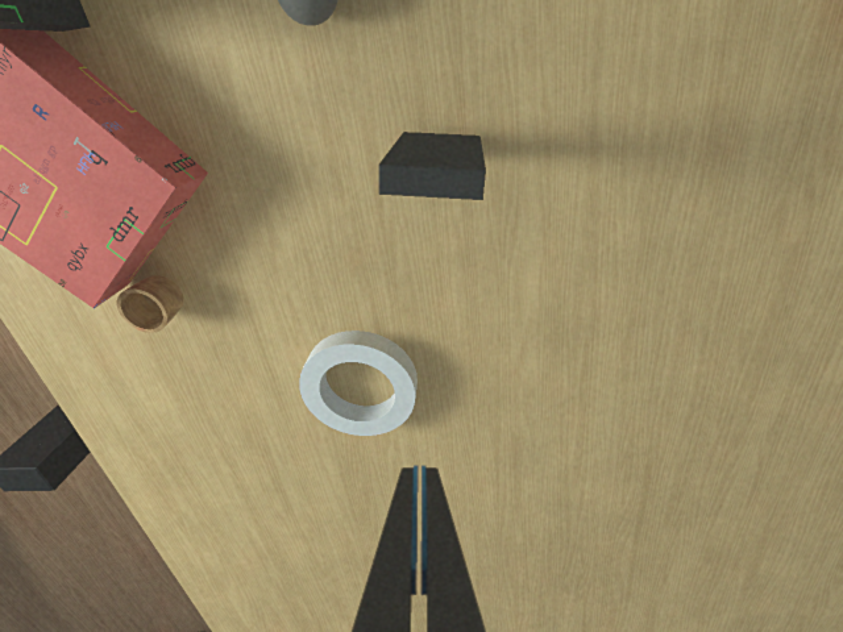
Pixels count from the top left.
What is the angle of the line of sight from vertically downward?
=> Approximately 31°.
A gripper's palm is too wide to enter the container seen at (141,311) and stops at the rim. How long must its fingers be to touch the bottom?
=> Approximately 2.9 cm.
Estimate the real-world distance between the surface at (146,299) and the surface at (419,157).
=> Approximately 32.5 cm.
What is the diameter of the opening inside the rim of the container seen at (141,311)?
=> Approximately 3.8 cm.
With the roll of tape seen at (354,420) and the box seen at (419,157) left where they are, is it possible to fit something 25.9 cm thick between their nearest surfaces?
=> No.
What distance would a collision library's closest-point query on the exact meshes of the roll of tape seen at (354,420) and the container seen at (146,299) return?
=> Approximately 12.8 cm.
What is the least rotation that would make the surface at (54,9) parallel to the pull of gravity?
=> Approximately 0°.
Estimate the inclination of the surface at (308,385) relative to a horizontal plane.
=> Approximately 0°.
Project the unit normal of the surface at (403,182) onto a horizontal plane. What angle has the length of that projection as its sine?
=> Approximately 0°.
